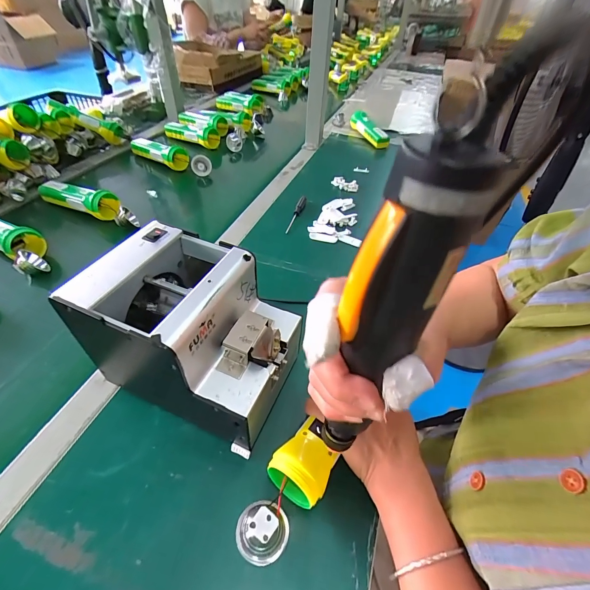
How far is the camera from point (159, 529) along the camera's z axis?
0.879 feet

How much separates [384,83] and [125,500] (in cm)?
199.8

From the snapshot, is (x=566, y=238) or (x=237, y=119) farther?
(x=237, y=119)

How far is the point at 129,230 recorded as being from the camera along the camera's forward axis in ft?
1.839

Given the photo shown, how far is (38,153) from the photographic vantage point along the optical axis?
2.075 ft

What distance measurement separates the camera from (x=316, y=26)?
1.984 ft

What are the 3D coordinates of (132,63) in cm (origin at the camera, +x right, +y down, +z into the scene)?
(-43.7, -62.4, 84.9)

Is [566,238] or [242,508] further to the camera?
[242,508]

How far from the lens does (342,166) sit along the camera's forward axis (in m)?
0.749

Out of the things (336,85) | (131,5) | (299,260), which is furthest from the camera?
(336,85)

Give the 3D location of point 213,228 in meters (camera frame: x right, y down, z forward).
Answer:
(-0.261, -0.215, 1.014)

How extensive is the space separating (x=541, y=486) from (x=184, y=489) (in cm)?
27.6

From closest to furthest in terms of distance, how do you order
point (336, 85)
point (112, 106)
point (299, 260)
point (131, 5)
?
point (299, 260), point (131, 5), point (112, 106), point (336, 85)

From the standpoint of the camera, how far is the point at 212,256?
1.055 ft

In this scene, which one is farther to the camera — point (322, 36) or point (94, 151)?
point (94, 151)

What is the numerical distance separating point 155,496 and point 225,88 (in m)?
1.298

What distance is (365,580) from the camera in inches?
9.92

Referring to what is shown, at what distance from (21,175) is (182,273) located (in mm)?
522

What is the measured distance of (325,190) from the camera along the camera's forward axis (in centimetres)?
67.6

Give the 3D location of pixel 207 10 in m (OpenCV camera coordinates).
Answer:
(-0.352, -1.150, 1.274)

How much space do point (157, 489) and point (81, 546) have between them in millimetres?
63

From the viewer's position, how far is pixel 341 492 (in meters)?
0.292

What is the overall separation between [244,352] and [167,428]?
0.432 ft
